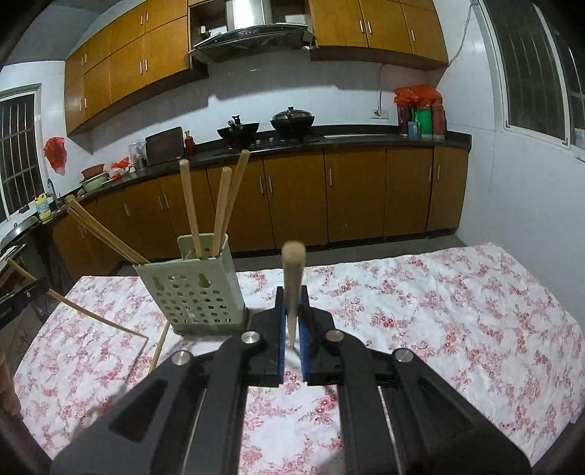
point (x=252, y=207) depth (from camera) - 148 centimeters
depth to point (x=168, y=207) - 146 centimeters
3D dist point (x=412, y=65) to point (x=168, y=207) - 239 centimeters
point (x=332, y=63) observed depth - 146 centimeters
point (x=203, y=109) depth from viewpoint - 164 centimeters
